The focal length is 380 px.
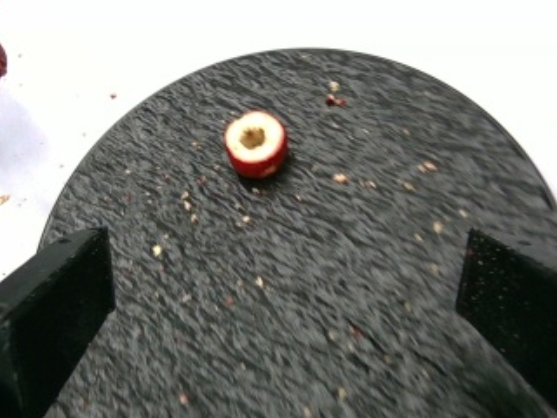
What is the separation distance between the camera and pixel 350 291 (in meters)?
0.149

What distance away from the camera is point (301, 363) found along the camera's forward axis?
0.458 ft

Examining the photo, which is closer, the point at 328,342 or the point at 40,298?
the point at 40,298

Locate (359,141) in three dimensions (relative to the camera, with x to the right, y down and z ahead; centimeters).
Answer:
(3.7, -3.1, 17.6)

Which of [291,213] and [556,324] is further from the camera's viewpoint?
[291,213]

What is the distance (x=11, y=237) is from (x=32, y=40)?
0.175 metres

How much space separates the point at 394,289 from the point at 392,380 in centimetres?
3.2

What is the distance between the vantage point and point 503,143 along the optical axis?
15.4 cm

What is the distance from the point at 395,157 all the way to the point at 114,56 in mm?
204

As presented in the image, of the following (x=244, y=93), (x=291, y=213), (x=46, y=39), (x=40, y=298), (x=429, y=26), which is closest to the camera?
(x=40, y=298)

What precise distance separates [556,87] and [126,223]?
8.38 inches

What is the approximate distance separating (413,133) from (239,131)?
0.251 feet

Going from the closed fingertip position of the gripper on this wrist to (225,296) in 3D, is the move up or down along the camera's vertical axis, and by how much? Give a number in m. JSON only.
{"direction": "down", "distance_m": 0.030}

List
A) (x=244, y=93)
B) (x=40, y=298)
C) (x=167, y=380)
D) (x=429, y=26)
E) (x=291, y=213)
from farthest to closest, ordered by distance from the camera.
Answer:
1. (x=429, y=26)
2. (x=244, y=93)
3. (x=291, y=213)
4. (x=167, y=380)
5. (x=40, y=298)

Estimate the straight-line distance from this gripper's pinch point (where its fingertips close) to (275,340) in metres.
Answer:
0.055

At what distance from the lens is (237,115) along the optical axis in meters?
0.192

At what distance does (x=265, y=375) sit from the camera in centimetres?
13.9

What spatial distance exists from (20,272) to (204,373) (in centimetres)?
9.3

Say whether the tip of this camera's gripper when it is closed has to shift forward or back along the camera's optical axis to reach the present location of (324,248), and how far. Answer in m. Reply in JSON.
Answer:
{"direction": "forward", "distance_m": 0.046}

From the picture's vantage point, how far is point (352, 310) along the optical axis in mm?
146

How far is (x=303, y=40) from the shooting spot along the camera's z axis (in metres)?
0.229

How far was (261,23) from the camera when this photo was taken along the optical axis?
243 millimetres

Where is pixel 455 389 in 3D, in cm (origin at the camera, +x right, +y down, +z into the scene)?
(5.6, 5.8, 12.5)

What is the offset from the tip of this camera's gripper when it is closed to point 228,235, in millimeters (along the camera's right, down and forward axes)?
(-23, 6, 56)

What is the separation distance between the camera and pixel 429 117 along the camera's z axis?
16.9 cm

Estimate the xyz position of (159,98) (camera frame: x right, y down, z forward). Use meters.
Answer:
(-0.063, -0.059, 0.196)
